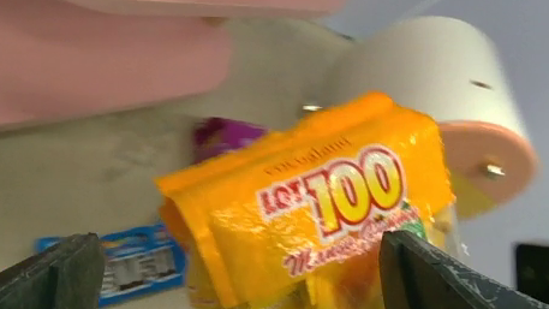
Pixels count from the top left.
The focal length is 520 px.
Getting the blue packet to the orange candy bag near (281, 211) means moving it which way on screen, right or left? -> right
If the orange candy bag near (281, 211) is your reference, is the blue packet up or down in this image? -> down
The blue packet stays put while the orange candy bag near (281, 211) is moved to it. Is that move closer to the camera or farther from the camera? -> farther
